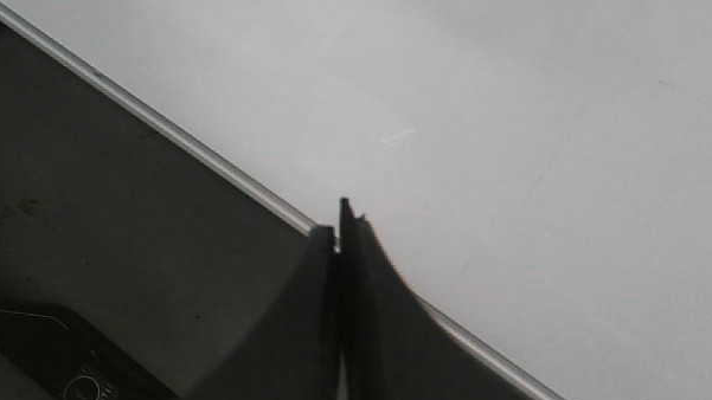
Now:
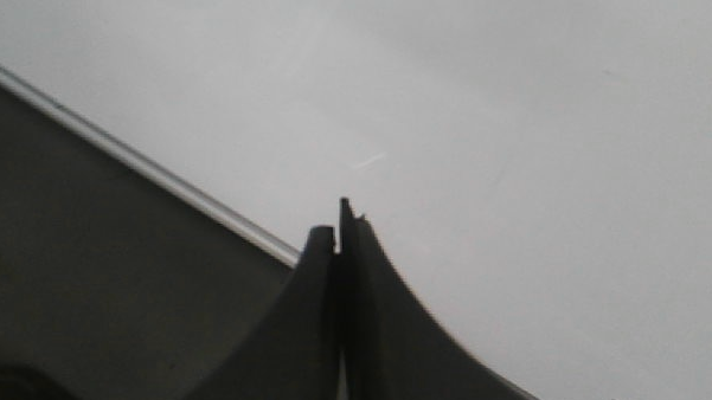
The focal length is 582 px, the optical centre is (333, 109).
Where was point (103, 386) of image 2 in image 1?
[132, 331]
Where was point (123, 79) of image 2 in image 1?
[160, 53]
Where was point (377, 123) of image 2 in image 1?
[409, 114]
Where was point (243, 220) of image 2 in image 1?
[271, 197]
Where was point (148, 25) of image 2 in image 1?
[186, 1]
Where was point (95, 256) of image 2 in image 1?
[127, 207]
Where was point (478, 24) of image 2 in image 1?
[520, 22]
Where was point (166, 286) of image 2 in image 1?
[194, 241]
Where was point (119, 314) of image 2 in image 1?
[148, 264]
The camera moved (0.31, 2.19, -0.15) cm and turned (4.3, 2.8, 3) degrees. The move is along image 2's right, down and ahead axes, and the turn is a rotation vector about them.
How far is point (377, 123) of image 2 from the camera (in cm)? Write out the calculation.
In image 1: (409, 114)
Lens distortion: small
Without the rotation = (409, 114) rotated by (-4.3, -2.8, -3) degrees = (382, 154)
Shift in y = 154 - 123 = 31 px
Pixels from centre = 154 - 109 = 45 px
Depth = (focal length · move down - pixels from centre · move ahead) / shift = (582 · 2.19 - 45 · (-0.15)) / 31 = (1274.58 - (-6.75)) / 31 = 1281.33 / 31 = 41.3 cm
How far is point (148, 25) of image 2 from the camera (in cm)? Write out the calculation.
In image 1: (186, 1)
Lens distortion: small
Without the rotation = (186, 1) rotated by (-4.3, -2.8, -3) degrees = (153, 53)
Shift in y = 53 - 25 = 28 px
Pixels from centre = 53 - 109 = -56 px
Depth = (focal length · move down - pixels from centre · move ahead) / shift = (582 · 2.19 - (-56) · (-0.15)) / 28 = (1274.58 - 8.4) / 28 = 1266.18 / 28 = 45.2 cm
